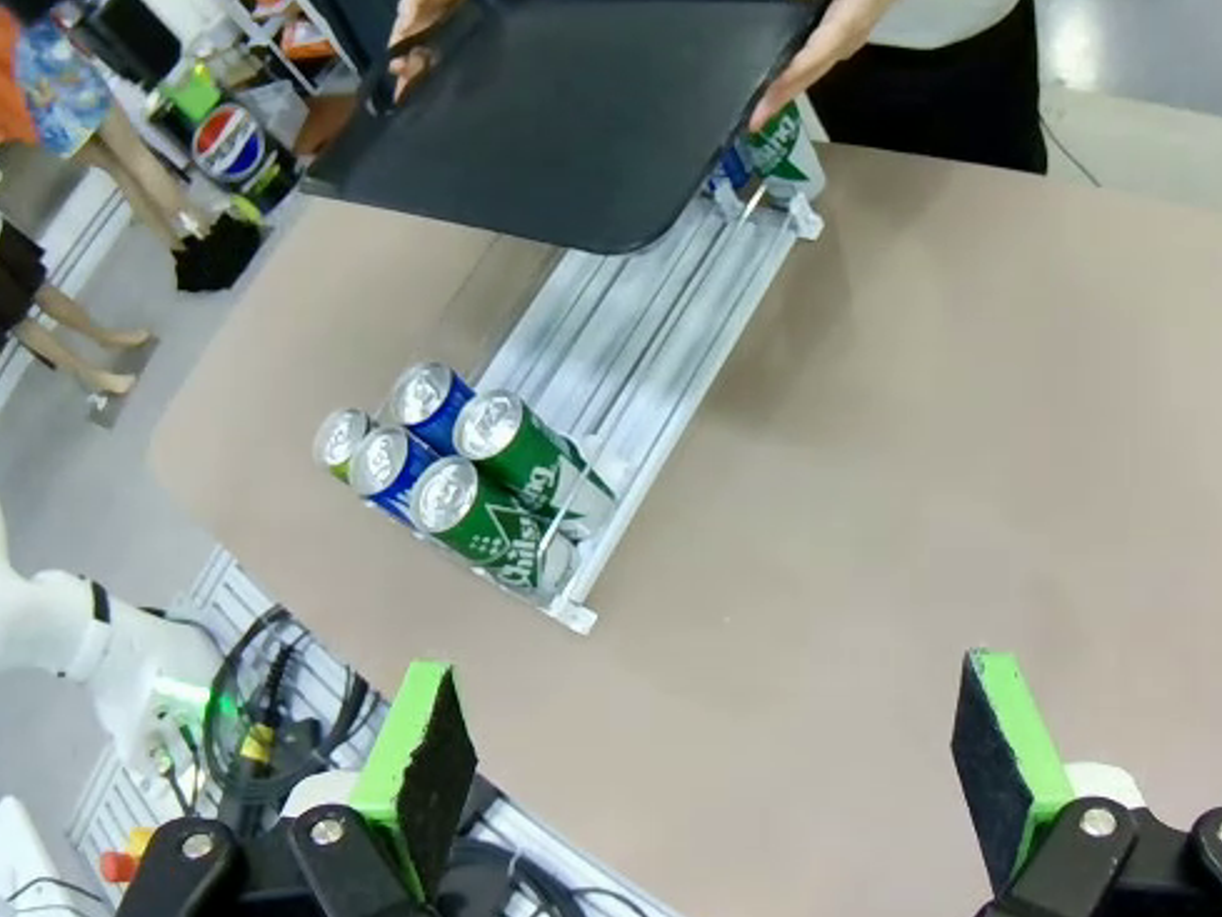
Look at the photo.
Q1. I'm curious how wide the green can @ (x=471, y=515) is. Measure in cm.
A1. Looks like 4.7 centimeters.

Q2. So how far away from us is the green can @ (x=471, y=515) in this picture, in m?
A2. Roughly 0.538 meters from the viewpoint.

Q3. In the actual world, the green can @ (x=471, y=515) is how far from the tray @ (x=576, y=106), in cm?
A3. roughly 29.6 centimeters

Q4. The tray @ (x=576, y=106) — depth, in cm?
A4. 62.3 centimeters or so.

